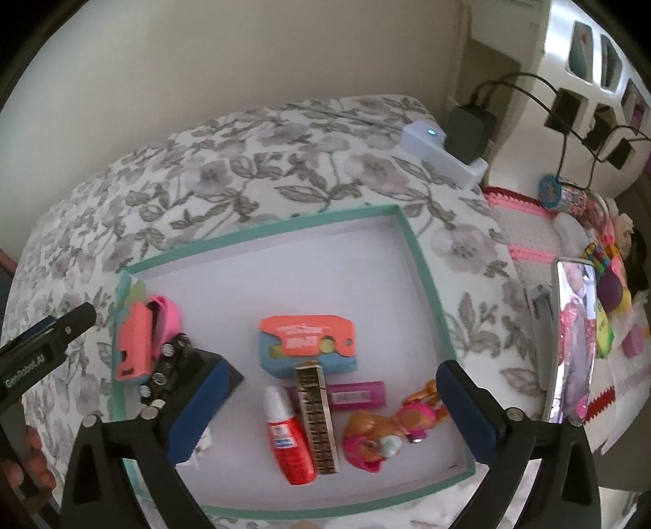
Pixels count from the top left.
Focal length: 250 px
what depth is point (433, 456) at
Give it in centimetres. Its depth is about 14.9cm.
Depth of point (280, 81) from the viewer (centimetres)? Around 34.7cm.
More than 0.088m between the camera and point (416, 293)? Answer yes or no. Yes
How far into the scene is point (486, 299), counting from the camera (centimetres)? Maybe 20.0cm.
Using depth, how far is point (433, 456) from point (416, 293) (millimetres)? Close to 136mm.
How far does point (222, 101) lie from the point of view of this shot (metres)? 0.360m, roughly.
